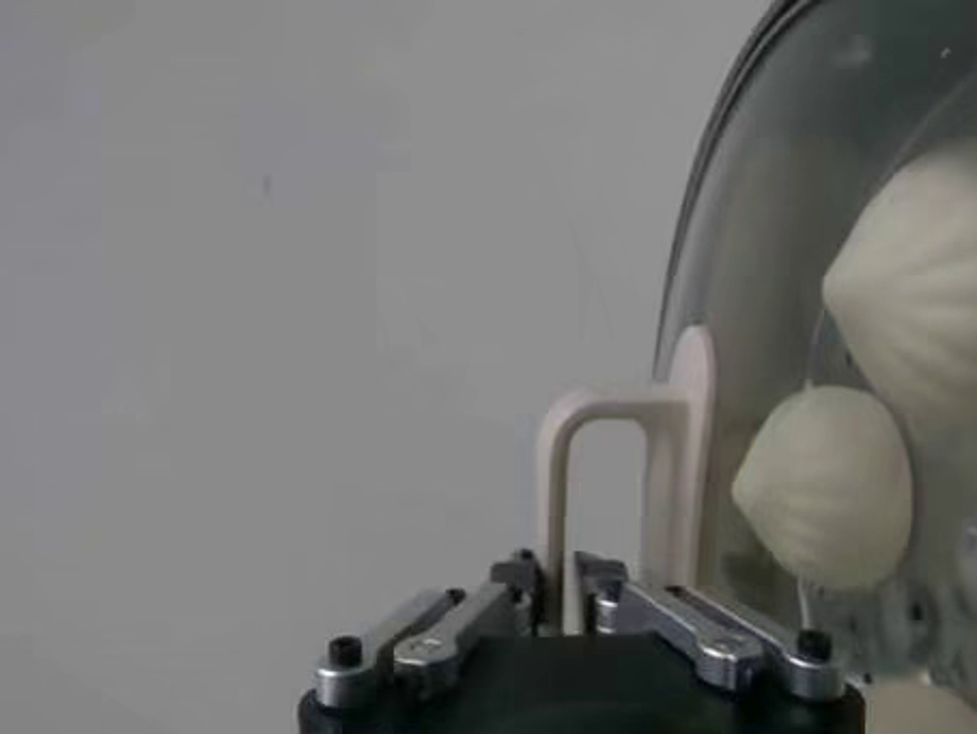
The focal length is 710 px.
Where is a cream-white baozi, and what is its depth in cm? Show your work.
Location: (823, 483)
Endpoints: (752, 444), (909, 523)
Apparent size = √((909 − 752)² + (523 − 444)²) = 176 px
True size ≈ 6.2 cm
Depth = focal length × true size ÷ apparent size = 710 × 6.2 ÷ 176 = 25.0 cm
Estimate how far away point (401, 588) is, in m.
0.516
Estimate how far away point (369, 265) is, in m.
0.492
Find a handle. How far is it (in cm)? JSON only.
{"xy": [670, 405], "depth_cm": 22.8}
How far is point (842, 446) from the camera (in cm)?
24.8
